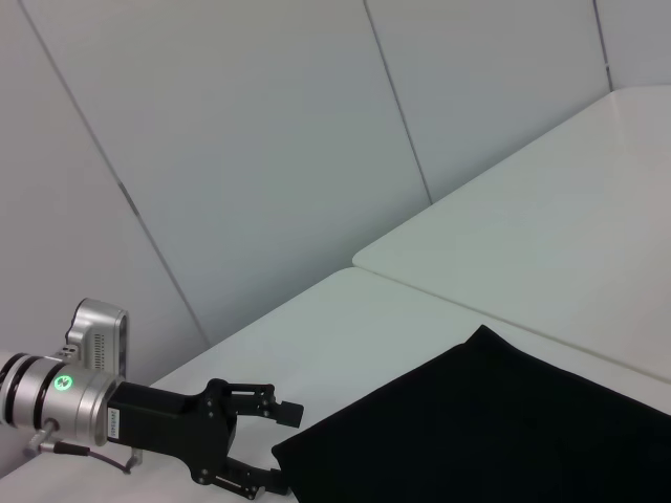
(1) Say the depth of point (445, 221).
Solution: Depth: 0.874 meters.
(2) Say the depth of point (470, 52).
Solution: Depth: 0.938 meters.
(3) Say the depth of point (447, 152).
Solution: Depth: 0.968 meters.
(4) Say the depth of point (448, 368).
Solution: Depth: 0.579 meters.
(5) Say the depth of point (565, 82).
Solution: Depth: 1.028 meters.
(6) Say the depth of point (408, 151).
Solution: Depth: 0.938 meters.
